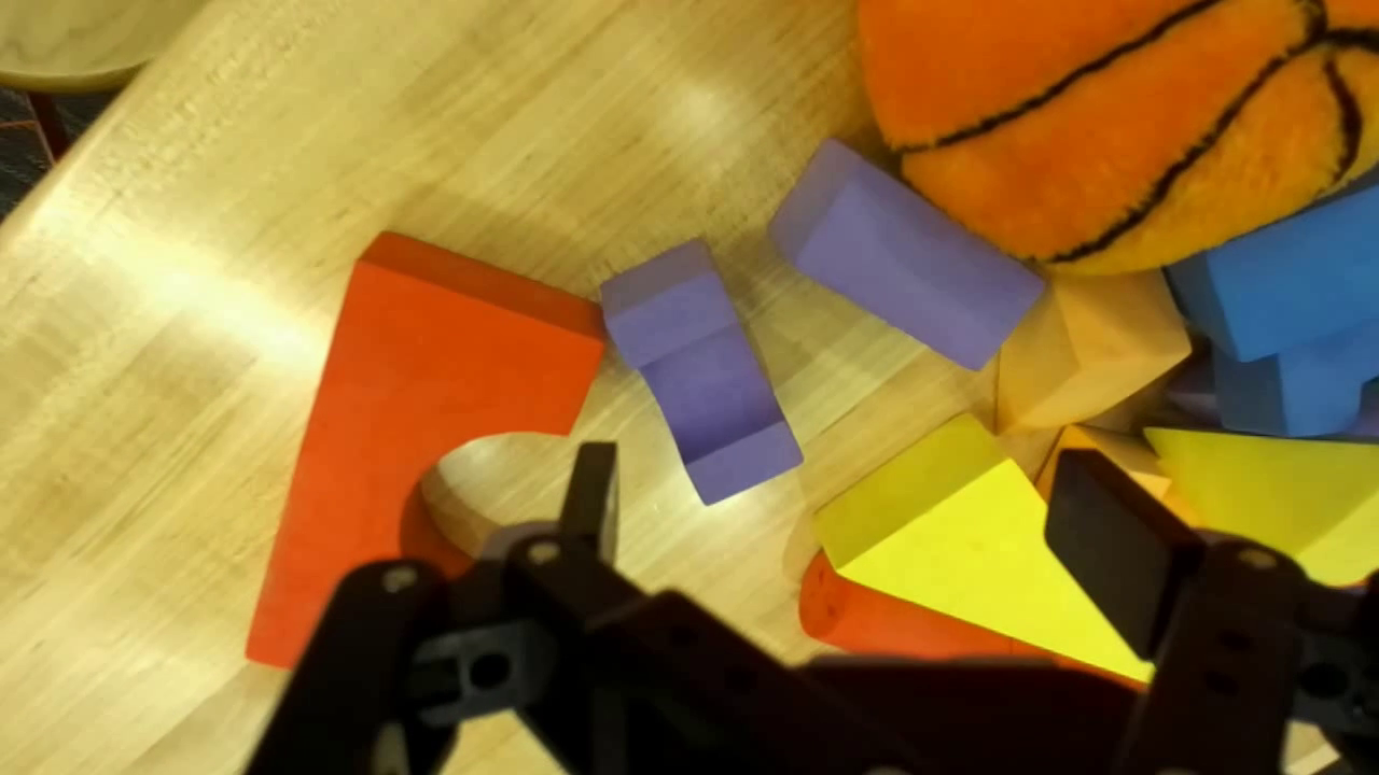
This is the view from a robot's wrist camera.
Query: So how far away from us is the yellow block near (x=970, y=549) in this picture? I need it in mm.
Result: 287 mm.
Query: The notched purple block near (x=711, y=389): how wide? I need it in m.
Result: 0.036 m.
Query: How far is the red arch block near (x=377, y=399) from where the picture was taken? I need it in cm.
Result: 23.6 cm.
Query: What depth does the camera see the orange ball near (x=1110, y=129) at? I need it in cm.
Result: 17.1 cm.
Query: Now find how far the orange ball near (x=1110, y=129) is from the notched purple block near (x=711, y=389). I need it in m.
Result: 0.136 m.
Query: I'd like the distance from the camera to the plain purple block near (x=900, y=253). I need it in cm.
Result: 23.3 cm.
